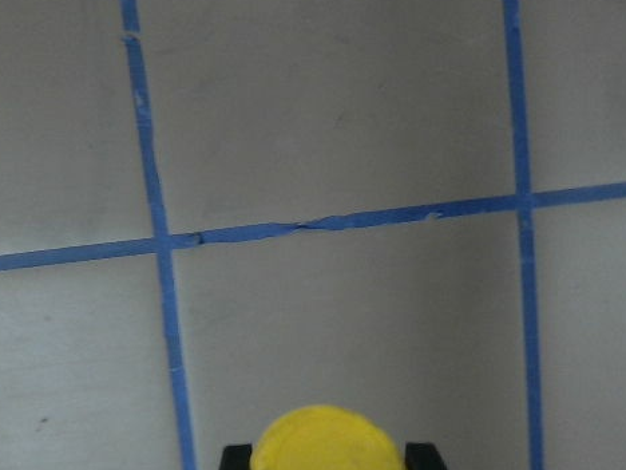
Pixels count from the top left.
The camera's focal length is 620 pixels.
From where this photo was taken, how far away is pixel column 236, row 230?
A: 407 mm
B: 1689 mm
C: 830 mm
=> A: 407 mm
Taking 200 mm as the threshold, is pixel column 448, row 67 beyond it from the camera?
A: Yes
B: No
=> A: Yes
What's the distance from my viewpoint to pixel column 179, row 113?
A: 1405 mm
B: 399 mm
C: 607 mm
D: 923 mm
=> B: 399 mm
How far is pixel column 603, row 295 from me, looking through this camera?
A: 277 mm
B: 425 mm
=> B: 425 mm
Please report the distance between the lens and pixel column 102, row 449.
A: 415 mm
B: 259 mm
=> A: 415 mm
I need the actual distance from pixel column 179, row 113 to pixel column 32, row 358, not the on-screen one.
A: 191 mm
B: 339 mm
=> A: 191 mm
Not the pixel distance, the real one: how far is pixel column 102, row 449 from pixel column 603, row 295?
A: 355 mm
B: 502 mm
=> A: 355 mm
